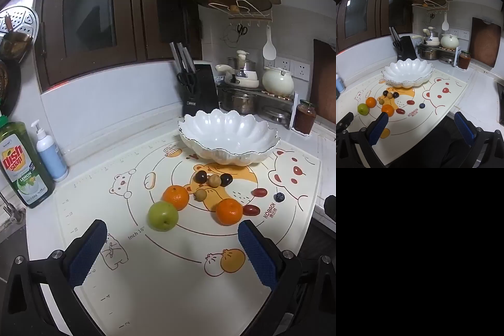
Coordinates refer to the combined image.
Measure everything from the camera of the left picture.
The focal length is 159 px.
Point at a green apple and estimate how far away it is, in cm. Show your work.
Location: (162, 216)
Edges: (148, 211), (177, 221)
Span in the image = √((177 − 148)² + (221 − 211)²) = 31 px
True span ≈ 4.8 cm
Distance from the camera = focal length × true span ÷ span in the image = 159 × 4.8 ÷ 31 = 24.6 cm
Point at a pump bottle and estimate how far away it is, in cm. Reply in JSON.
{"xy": [51, 155], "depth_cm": 33.1}
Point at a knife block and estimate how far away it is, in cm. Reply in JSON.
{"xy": [200, 88], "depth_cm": 52.5}
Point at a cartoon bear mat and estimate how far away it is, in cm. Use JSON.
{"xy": [174, 271], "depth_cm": 19.8}
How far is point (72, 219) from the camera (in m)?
0.277
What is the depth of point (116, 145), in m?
0.503
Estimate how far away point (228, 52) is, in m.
0.621
